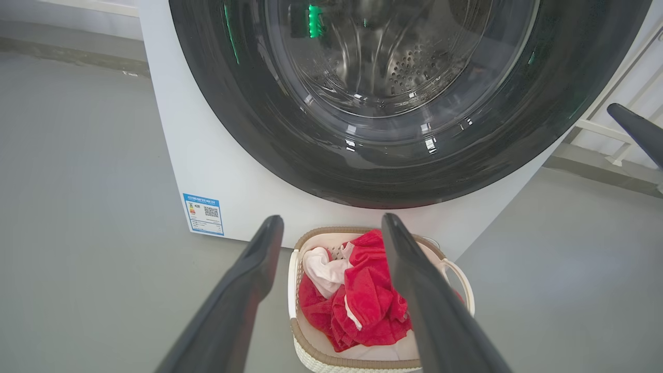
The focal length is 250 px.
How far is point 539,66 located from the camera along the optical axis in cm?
28.9

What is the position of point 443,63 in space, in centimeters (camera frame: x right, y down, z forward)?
(16.2, -16.5, 35.4)

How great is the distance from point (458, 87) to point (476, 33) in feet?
0.23

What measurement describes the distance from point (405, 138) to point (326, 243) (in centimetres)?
24.1

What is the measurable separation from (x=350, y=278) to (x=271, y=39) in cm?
38.8

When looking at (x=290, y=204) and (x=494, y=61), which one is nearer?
(x=494, y=61)

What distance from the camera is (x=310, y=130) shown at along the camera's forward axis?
0.39 m

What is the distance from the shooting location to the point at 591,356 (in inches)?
20.62

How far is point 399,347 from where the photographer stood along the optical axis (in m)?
0.40

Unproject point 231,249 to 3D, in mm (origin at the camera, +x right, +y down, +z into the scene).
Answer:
(-206, 147, 529)

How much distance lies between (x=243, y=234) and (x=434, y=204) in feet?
1.25

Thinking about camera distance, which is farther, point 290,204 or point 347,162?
point 290,204

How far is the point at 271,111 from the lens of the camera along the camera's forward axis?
36.2cm

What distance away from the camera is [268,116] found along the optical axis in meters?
0.36

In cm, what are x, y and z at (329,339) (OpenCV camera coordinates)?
(0.0, 27.3, 42.6)

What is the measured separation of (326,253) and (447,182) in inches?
9.51

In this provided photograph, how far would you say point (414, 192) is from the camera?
39.6cm

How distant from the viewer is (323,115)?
15.27 inches

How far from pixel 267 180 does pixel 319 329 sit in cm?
27.8

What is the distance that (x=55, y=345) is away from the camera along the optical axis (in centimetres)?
33.7

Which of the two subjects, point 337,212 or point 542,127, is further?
point 337,212
